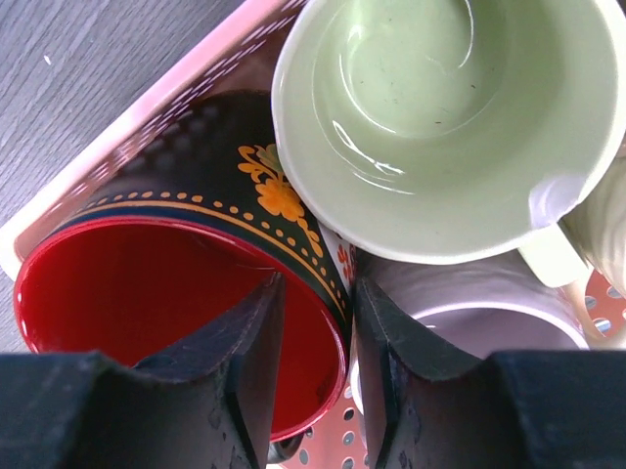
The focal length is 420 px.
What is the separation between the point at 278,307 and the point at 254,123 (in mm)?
68

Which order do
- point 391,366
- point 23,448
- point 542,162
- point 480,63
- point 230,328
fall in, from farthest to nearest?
point 480,63 > point 542,162 > point 230,328 > point 391,366 > point 23,448

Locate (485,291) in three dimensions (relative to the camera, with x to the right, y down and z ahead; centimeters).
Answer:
(5.7, 1.9, 13.9)

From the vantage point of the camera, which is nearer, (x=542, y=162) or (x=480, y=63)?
(x=542, y=162)

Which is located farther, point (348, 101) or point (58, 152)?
point (58, 152)

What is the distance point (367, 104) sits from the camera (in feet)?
0.621

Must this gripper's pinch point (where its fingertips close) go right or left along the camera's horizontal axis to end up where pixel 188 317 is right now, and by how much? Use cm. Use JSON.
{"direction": "left", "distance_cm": 5.7}

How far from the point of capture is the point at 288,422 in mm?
149

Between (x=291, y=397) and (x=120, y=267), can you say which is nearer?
(x=291, y=397)

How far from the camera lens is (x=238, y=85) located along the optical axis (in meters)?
0.190

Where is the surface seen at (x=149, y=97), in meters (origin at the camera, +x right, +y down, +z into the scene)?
(-0.045, -0.038, 0.118)

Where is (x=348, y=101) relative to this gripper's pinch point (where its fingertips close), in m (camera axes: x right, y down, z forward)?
(0.015, -0.076, 0.037)

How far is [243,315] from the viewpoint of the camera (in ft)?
0.338

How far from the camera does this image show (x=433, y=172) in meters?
0.165

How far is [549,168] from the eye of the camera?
0.395 ft

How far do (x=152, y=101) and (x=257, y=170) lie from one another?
0.035 m

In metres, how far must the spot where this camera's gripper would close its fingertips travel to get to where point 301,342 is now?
0.024

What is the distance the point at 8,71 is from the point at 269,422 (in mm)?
211

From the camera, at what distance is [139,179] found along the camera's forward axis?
0.120 meters

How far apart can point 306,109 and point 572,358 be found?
103mm

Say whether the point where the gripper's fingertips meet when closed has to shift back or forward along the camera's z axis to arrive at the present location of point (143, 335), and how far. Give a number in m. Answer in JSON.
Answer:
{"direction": "forward", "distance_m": 0.024}

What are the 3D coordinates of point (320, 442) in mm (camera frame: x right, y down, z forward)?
(4, 121, 245)

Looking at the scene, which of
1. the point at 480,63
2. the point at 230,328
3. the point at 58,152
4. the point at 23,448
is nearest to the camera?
the point at 23,448

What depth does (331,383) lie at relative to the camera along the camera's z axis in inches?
5.36

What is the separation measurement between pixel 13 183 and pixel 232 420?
0.243 metres

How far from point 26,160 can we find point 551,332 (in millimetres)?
275

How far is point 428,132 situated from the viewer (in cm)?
18.8
